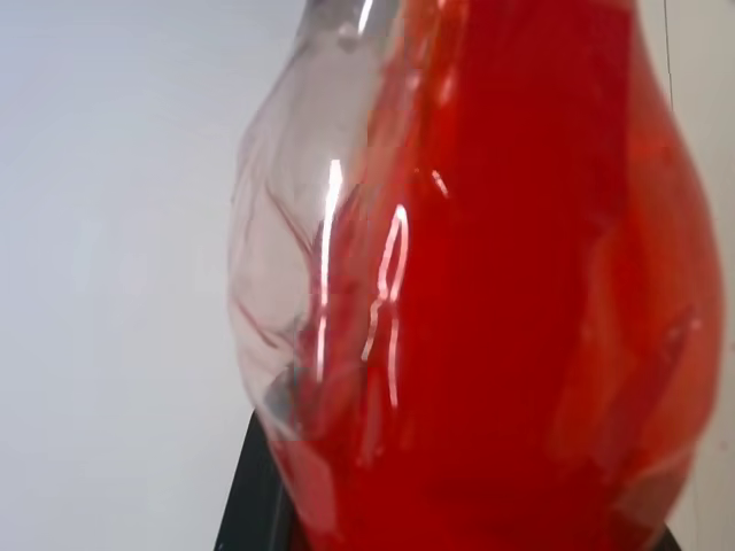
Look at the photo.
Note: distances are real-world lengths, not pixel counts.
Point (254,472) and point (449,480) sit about 3cm from each other.
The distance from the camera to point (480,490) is 6cm.
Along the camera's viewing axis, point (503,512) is 6cm out.
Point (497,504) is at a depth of 6cm.
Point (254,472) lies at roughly 6cm from the camera.
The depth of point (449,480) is 6cm.
